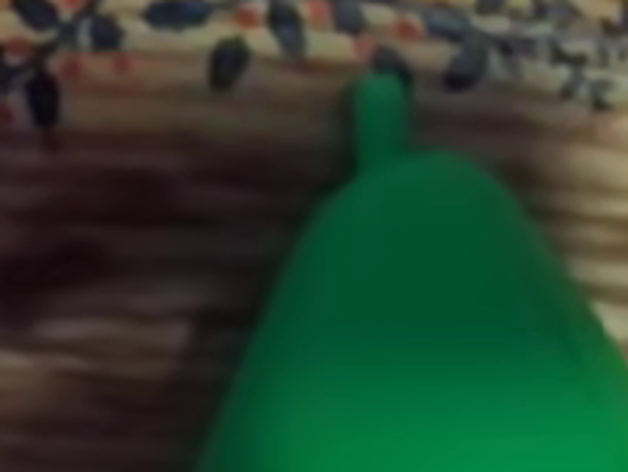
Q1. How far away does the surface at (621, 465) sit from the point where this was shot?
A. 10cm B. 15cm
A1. A

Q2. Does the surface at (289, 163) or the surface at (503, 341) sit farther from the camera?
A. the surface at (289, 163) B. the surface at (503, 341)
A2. A

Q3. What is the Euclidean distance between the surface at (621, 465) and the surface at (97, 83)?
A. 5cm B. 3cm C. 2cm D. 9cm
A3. D

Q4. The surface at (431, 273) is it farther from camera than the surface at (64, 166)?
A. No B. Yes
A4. A

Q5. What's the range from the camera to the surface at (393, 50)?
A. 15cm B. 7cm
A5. A

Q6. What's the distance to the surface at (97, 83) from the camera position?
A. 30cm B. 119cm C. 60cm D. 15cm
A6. D

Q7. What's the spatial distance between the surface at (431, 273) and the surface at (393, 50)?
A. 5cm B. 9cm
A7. A

